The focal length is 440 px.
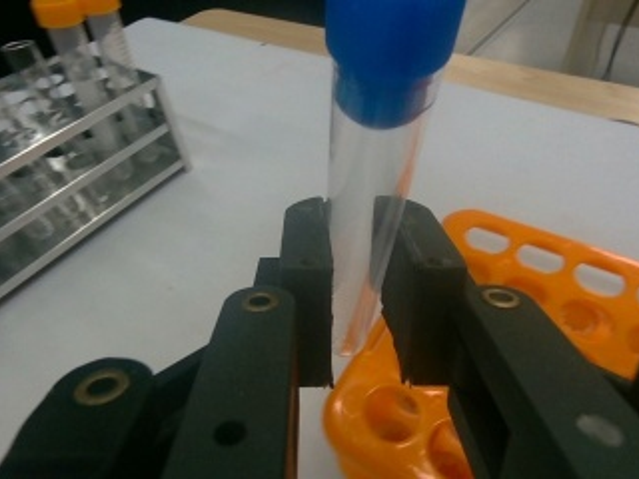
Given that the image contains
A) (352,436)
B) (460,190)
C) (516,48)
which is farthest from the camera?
(516,48)

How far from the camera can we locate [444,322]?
0.08 meters

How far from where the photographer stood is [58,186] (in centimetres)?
25.1

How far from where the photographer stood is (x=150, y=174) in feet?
0.98

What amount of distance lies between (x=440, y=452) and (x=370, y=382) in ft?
0.10

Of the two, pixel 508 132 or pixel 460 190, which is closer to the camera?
pixel 460 190

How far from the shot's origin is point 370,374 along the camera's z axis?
150 millimetres

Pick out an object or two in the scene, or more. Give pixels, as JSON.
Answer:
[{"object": "blue-capped test tube", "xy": [380, 168]}]

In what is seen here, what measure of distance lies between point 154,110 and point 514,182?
24.6 centimetres

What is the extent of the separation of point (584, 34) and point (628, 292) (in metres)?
1.46

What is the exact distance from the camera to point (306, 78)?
404mm

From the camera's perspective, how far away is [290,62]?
431mm

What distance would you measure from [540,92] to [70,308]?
410mm

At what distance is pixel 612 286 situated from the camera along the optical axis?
0.19 metres

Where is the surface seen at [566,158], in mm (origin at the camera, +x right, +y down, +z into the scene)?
(169, -55, 295)

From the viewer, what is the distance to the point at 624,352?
0.15m

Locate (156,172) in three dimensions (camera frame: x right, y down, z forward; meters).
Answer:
(-0.113, -0.046, 0.301)

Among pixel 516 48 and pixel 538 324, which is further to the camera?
pixel 516 48
